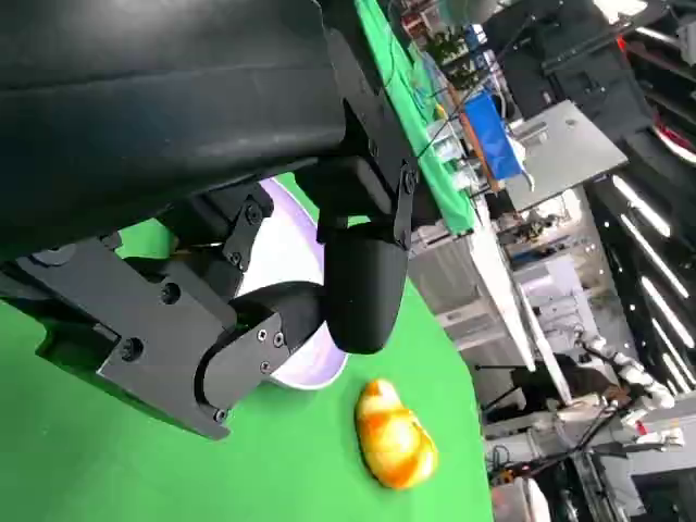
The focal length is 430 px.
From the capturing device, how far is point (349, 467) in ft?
1.201

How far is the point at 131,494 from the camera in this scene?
20.3 cm

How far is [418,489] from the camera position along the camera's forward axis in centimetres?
45.7

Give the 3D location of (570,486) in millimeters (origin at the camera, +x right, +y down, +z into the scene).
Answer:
(1279, 1330, 2504)

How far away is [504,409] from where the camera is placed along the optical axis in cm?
337.7

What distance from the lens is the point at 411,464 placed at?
15.40 inches

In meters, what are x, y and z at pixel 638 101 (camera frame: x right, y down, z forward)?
(1.347, -0.765, 2.001)

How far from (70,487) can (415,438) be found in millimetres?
297

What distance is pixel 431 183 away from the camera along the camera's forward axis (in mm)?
1132

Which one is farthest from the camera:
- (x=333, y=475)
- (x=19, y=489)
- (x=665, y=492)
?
(x=665, y=492)

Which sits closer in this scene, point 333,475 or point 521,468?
point 333,475

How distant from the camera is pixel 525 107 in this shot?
2260 mm

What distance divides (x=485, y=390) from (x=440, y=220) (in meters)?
3.009

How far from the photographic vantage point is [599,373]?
284.5 cm

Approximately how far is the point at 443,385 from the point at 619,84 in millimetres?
2050

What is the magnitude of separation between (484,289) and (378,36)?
2.625ft

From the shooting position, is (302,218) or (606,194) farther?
(606,194)

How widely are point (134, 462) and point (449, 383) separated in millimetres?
562

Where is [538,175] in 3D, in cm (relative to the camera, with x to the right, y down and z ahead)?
(63.3, -30.0, 146.1)

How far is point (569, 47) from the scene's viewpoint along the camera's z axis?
84.73 inches

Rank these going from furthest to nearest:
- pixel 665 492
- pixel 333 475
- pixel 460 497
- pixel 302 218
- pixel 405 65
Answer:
pixel 665 492 > pixel 405 65 > pixel 460 497 > pixel 302 218 > pixel 333 475

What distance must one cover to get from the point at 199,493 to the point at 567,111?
69.87 inches

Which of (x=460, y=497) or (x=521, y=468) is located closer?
(x=460, y=497)
